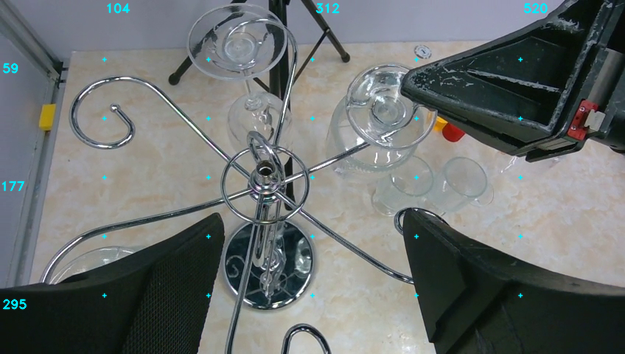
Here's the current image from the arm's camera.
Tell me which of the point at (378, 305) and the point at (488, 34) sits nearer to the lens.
point at (378, 305)
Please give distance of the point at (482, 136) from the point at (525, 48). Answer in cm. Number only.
5.4
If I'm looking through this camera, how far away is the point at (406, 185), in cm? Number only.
45.4
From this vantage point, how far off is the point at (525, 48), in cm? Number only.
17.7
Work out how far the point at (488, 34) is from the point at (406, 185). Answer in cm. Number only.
55.0
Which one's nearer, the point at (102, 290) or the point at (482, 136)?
point at (102, 290)
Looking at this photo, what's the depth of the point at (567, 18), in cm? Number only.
16.9
